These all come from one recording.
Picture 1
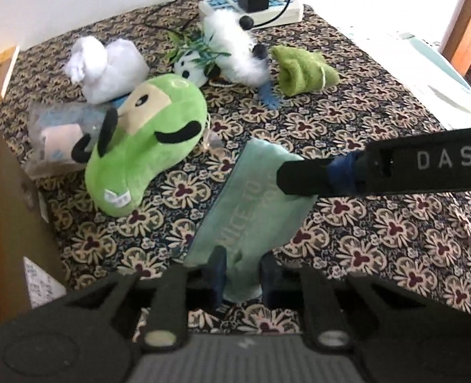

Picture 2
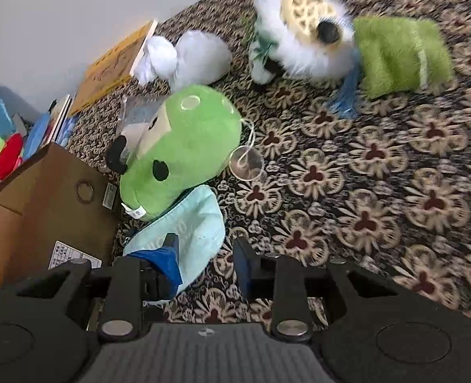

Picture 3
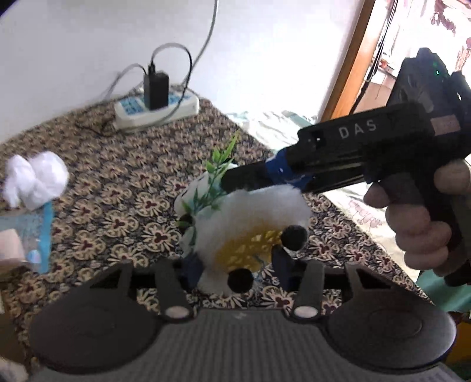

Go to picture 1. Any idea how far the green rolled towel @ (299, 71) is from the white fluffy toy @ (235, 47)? 7.7 cm
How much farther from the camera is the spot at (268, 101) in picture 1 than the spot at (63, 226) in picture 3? 12.9 cm
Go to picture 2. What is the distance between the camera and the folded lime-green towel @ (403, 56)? 17.0 cm
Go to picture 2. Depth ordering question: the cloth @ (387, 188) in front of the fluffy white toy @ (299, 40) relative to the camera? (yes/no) Yes
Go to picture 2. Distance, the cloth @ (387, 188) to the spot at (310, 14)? 15.1 cm
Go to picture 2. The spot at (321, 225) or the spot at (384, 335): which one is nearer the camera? The spot at (384, 335)
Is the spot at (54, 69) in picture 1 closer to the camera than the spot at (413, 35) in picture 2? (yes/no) No
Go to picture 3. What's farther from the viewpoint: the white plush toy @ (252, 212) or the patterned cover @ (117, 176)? The patterned cover
